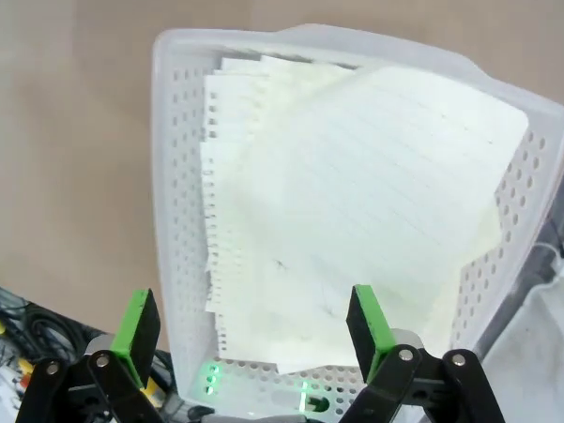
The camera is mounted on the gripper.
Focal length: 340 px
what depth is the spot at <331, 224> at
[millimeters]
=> Depth: 230 mm.
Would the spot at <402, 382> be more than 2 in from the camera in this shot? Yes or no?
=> yes
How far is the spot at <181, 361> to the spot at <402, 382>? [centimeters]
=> About 21 cm apart.
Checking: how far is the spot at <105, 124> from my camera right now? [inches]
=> Around 9 in.
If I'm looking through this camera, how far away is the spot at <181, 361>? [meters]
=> Approximately 0.25 m.
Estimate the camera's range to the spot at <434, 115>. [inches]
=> Its depth is about 8 in.
